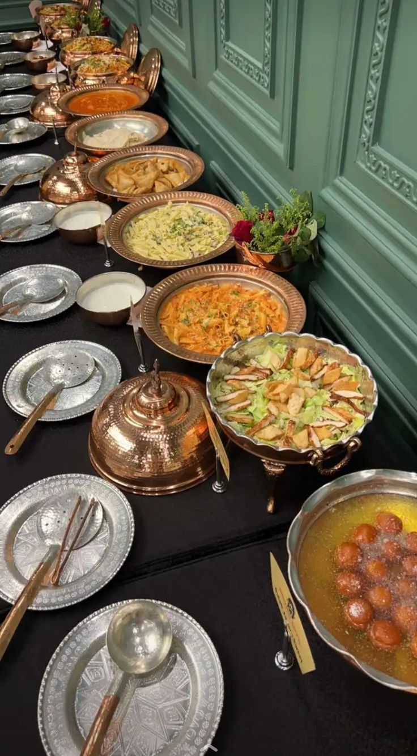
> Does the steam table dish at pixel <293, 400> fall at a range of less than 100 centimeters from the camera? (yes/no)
No
